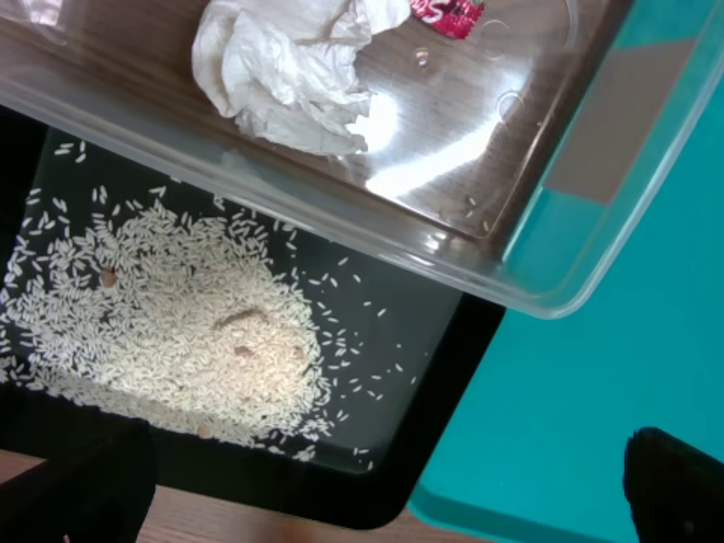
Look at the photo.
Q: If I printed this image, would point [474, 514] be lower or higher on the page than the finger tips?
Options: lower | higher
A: lower
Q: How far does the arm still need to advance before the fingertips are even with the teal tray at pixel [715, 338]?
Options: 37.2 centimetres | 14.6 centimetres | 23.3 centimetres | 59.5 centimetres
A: 23.3 centimetres
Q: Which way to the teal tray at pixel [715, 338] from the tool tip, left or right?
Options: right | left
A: right
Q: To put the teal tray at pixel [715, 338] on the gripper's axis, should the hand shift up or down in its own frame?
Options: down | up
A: down
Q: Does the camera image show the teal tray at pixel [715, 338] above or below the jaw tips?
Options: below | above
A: above
